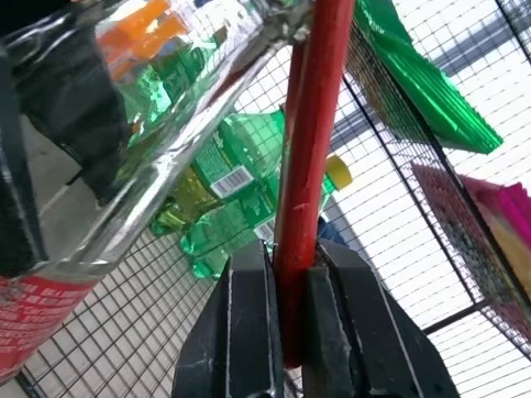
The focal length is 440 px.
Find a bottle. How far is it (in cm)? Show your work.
Pixel: (240, 154)
Edge pixels: (183, 228), (275, 111)
Span in the image = sqrt((275 - 183)^2 + (228 - 111)^2) = 149 px
Physical span: about 12.8 cm
Depth = focal length * physical span / span in the image = 440 * 12.8 / 149 = 37.8 cm
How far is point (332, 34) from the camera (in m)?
0.07
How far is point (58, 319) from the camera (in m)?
0.10
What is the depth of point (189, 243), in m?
0.40
